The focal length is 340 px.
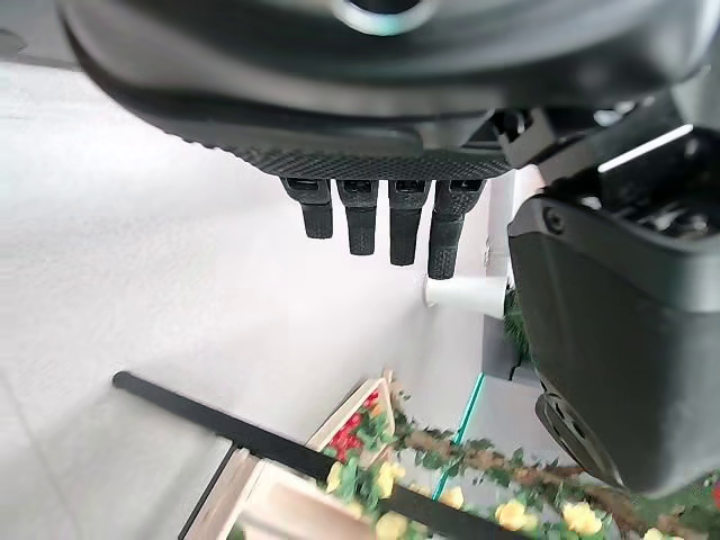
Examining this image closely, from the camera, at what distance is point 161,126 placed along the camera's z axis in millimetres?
58

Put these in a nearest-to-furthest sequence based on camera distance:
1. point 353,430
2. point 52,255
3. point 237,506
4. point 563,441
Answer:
point 563,441 < point 237,506 < point 52,255 < point 353,430

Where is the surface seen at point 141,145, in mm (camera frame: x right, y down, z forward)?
(-423, -243, 606)

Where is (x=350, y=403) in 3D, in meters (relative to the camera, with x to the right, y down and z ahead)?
(-0.103, 0.449, 1.264)

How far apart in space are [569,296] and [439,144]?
37 mm

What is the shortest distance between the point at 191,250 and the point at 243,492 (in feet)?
1.680

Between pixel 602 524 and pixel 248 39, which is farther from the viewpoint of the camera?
pixel 602 524

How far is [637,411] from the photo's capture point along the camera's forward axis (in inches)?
2.43

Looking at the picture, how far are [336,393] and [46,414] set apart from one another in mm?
823

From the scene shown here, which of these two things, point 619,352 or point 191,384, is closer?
point 619,352

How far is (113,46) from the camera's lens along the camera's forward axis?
0.044m

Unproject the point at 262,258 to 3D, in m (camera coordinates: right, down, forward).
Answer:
(-0.298, -0.063, 0.877)

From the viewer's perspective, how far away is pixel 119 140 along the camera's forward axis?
1.888 ft

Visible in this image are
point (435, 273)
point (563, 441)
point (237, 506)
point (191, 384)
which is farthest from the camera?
point (191, 384)

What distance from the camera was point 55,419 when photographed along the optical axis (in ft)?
1.712

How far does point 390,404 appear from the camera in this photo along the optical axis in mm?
1440

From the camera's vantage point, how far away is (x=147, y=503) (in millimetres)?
656

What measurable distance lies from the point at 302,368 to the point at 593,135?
1071 millimetres

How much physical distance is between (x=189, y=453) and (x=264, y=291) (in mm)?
395

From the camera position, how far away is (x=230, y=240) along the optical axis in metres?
0.787

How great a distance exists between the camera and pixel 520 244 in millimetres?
71

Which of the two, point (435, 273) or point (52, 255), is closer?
point (435, 273)
